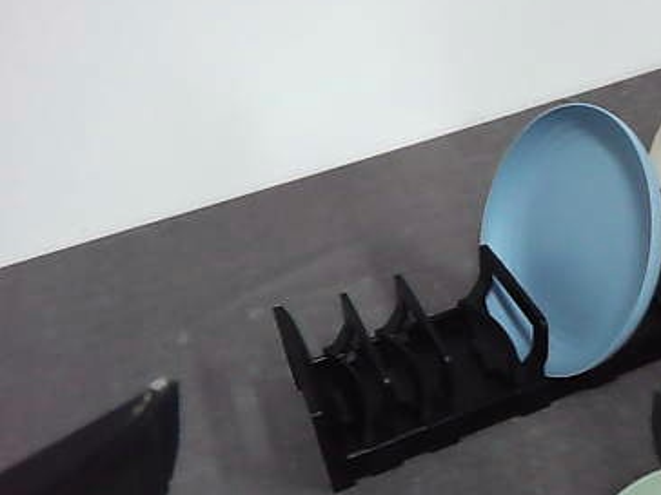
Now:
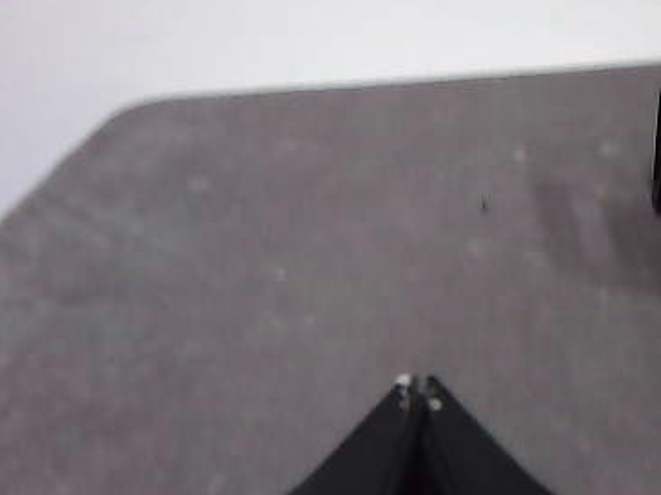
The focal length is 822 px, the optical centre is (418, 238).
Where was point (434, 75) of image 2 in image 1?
[92, 234]
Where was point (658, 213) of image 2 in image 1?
[298, 390]
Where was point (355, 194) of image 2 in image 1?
[42, 429]
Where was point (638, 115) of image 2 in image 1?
[275, 262]
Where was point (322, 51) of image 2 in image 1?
out of view
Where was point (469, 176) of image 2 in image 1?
[142, 377]
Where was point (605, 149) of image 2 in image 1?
[253, 314]
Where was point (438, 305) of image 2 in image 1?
out of view
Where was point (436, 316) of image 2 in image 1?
out of view
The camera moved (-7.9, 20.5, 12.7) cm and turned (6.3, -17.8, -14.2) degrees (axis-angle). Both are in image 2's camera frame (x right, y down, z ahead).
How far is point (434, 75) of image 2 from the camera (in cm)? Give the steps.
In image 1: (92, 234)
Lens distortion: small
With the camera's turn undone = (92, 234) rotated by (-6.3, 17.8, 14.2) degrees = (360, 277)
Disparity in y = 277 - 75 = 202 px
Pixels from centre = 277 - 238 = 39 px
Depth = (focal length * move down - pixels from centre * move ahead) / disparity = (822 * 20.5 - 39 * 12.7) / 202 = (16851 - 495.3) / 202 = 16355.7 / 202 = 81.0 cm
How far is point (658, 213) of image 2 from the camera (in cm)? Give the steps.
In image 1: (298, 390)
Lens distortion: small
With the camera's turn undone = (298, 390) rotated by (-6.3, 17.8, 14.2) degrees = (507, 482)
Disparity in y = 482 - 213 = 269 px
Pixels from centre = 482 - 238 = 244 px
Depth = (focal length * move down - pixels from centre * move ahead) / disparity = (822 * 20.5 - 244 * 12.7) / 269 = (16851 - 3098.8) / 269 = 13752.2 / 269 = 51.1 cm
